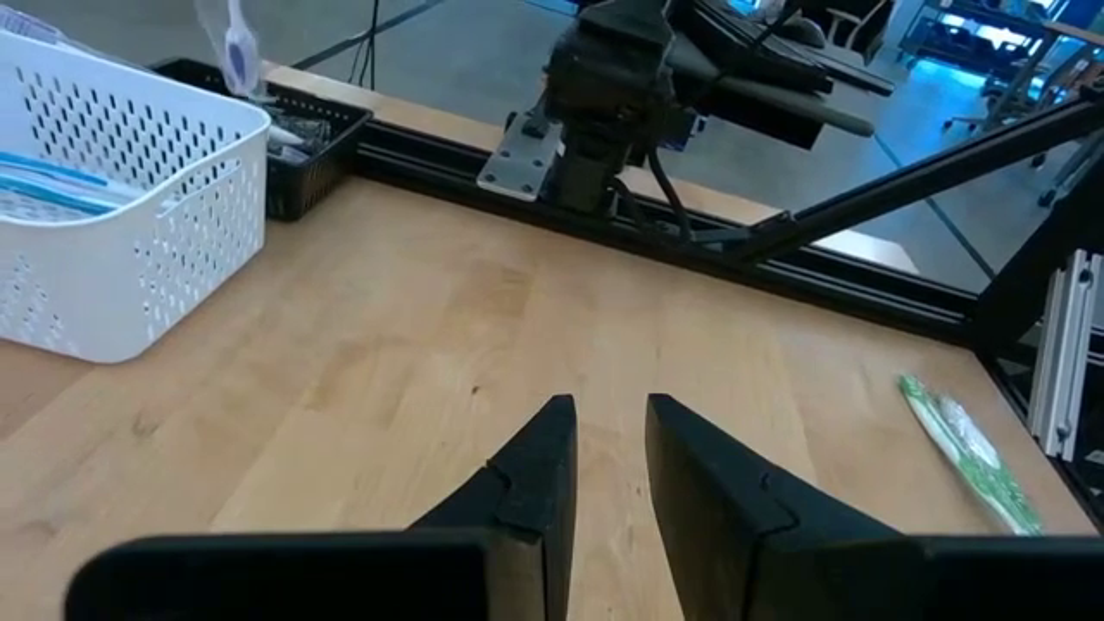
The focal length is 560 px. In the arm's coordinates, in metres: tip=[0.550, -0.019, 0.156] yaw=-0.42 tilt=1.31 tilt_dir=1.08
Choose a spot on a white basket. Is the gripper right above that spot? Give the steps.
White basket: pixel (109, 275)
Going straight down, the gripper lands: below the picture
Gap right in the picture ≈ -0.181 m
Gap up in the picture ≈ 0.120 m
Picture right, in the arm's axes = (cos(yaw), sin(yaw)) = (cos(-0.42), sin(-0.42)) = (0.913, -0.408)
Picture up, in the arm's axes = (-sin(yaw), cos(yaw)) = (0.408, 0.913)
Move = gap right · picture right + gap up · picture up = -0.181 · (0.913, -0.408) + 0.120 · (0.408, 0.913) = (-0.116, 0.183) m
Goal = tip + move = (0.550, -0.019) + (-0.116, 0.183) = (0.434, 0.164) m
Length of the move = √((-0.116)² + 0.183²) = 0.217 m
Lined up (within 0.02 m)? 0.217 ≥ 0.02, so no
